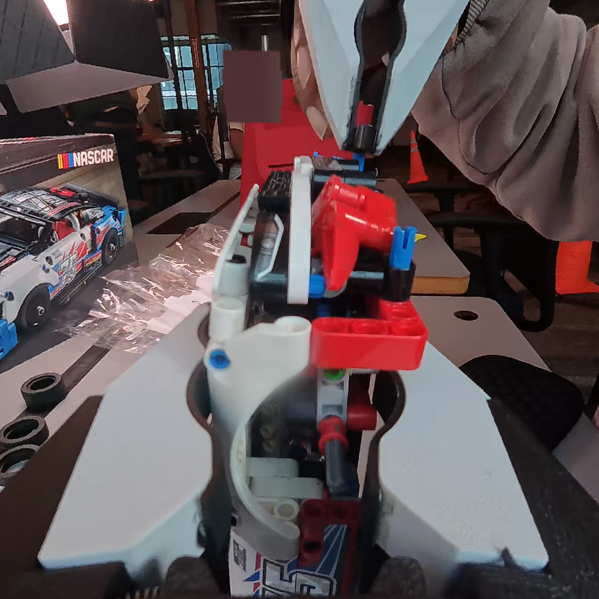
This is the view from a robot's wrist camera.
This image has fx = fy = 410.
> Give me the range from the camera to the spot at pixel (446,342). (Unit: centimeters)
About 57.4 cm
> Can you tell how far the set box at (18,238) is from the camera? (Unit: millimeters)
About 523 mm
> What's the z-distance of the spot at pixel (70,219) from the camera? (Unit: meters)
About 0.585 m
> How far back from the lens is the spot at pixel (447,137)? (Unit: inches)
About 14.2 in
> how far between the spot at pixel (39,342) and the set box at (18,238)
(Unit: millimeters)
About 141 mm
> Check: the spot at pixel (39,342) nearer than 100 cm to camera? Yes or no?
Yes
